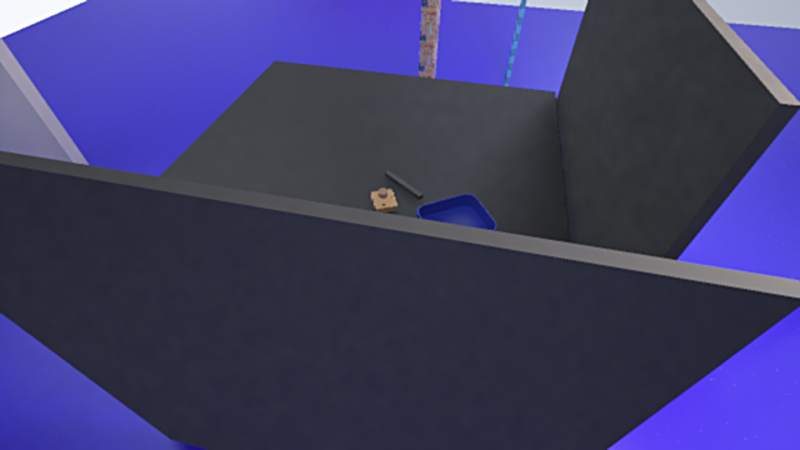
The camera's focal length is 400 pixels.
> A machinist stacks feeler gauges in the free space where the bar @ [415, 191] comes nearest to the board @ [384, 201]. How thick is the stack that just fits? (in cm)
3.8
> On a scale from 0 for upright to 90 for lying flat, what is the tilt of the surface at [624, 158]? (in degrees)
0
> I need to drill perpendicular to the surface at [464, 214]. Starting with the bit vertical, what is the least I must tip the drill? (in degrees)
0
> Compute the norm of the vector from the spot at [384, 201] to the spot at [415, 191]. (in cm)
9.7
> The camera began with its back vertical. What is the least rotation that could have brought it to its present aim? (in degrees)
46
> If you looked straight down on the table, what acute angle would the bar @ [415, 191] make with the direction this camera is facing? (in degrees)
44
